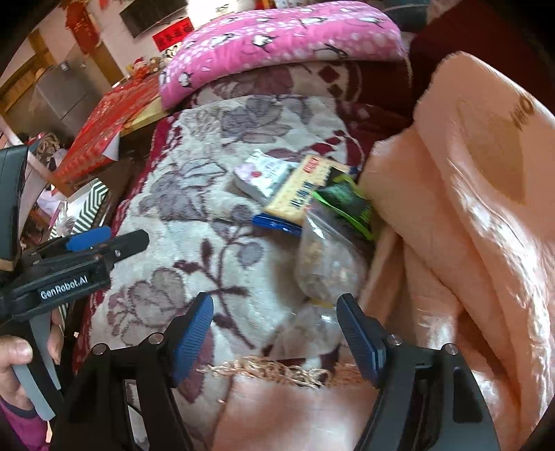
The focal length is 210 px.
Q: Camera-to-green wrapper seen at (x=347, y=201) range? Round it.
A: About 6 inches
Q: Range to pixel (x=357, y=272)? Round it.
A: About 6 inches
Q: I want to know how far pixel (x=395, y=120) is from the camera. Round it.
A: About 10 inches
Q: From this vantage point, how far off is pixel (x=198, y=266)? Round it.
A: About 8 inches
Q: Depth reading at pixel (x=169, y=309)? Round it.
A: About 8 inches
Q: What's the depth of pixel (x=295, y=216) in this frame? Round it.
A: About 7 inches
